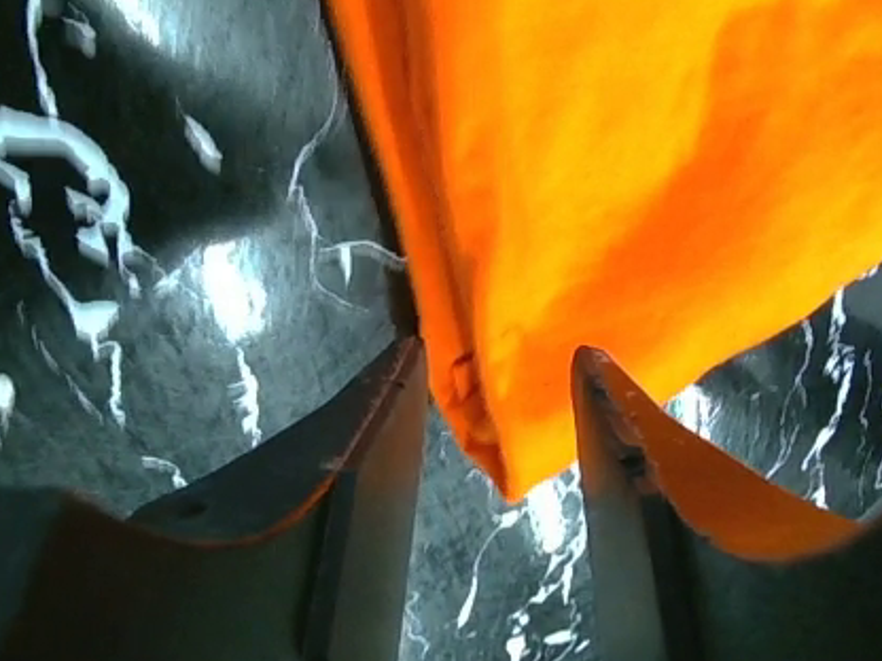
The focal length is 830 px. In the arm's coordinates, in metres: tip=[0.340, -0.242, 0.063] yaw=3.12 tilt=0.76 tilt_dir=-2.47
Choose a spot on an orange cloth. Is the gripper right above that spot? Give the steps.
Orange cloth: pixel (702, 15)
Spot straight below the gripper: (366, 265)
Error right in the image ≈ 0.072 m
Error up in the image ≈ 0.054 m
Image right, in the arm's axes = (cos(yaw), sin(yaw)) = (cos(3.12), sin(3.12)) = (-1.000, 0.022)
Image up, in the arm's axes = (-sin(yaw), cos(yaw)) = (-0.022, -1.000)
Move = error right × image right + error up × image up = 0.072 × (-1.000, 0.022) + 0.054 × (-0.022, -1.000) = (-0.073, -0.052) m
New position = tip + move = (0.340, -0.242) + (-0.073, -0.052) = (0.267, -0.294) m
Length of the move = √((-0.073)² + (-0.052)²) = 0.090 m
Lined up (within 0.02 m)? 0.090 ≥ 0.02, so no
